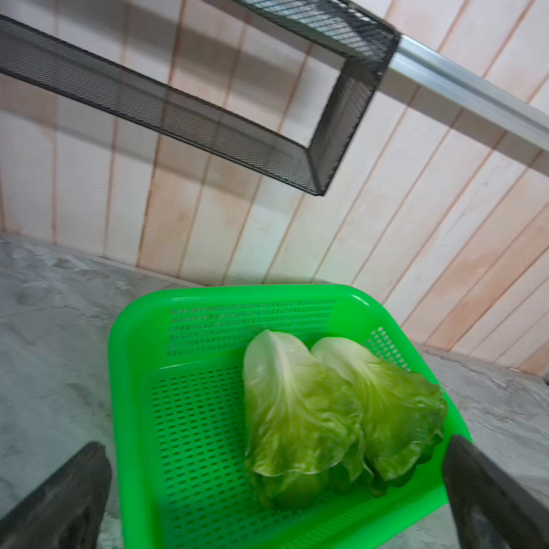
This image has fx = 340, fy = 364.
Input: Am I to the right of the green basket near column 180, row 336, meaning I should slide left? Answer in JSON.
Output: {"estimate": true}
Input: What advance is still needed to bring the fingertips level with the green basket near column 180, row 336 in m? A rough figure will do. Answer in JSON.
Output: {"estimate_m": 0.24}
